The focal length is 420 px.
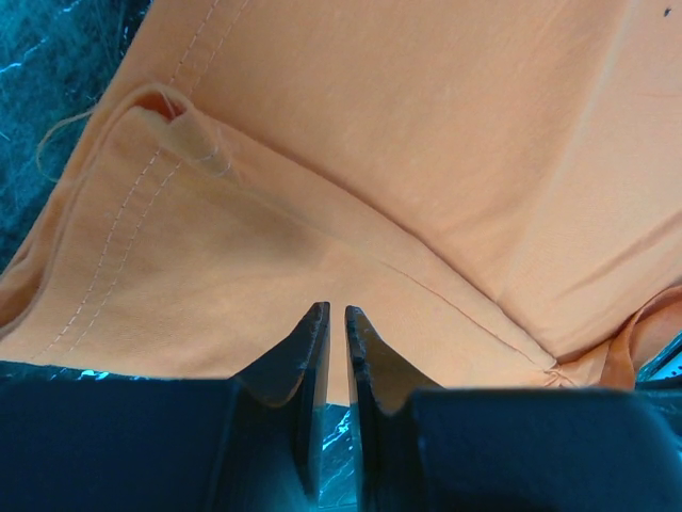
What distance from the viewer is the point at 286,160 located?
5.16 inches

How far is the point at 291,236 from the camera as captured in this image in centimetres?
15.0

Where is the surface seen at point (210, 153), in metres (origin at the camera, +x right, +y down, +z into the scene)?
(-0.035, -0.028, 0.109)

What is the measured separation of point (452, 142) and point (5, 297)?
0.502ft

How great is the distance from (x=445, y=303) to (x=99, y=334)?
0.513 ft

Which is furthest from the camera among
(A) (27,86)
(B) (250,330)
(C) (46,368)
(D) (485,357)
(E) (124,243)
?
(D) (485,357)

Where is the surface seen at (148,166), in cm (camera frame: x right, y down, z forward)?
(-5.1, -2.5, 10.9)

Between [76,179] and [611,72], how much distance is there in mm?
206

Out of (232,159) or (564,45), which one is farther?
(564,45)

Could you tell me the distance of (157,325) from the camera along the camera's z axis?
142mm

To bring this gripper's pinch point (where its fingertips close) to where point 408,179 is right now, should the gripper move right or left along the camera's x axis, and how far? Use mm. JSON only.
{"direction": "right", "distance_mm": 28}

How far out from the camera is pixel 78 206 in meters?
0.11

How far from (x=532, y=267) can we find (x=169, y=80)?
0.713 ft

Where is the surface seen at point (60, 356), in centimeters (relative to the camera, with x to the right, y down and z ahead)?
(-8.5, 2.9, 12.4)

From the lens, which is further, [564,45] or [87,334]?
[564,45]

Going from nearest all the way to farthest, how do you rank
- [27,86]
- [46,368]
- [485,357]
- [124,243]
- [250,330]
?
[27,86]
[124,243]
[46,368]
[250,330]
[485,357]

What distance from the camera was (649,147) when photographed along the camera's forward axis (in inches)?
8.96

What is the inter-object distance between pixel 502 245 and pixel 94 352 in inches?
7.39

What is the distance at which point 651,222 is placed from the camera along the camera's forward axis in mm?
286

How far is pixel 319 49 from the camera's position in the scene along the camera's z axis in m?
0.12

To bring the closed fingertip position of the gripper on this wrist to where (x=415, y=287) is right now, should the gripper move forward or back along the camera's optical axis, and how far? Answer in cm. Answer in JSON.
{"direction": "forward", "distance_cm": 4.8}

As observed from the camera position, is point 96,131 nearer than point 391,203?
Yes

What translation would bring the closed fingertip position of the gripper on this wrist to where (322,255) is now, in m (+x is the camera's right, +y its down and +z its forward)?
(-0.006, -0.021, 0.016)

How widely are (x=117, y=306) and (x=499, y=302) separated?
0.21 m

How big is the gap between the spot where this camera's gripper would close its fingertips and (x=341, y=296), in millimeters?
37

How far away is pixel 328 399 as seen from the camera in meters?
0.23

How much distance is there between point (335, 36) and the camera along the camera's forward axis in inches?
4.67
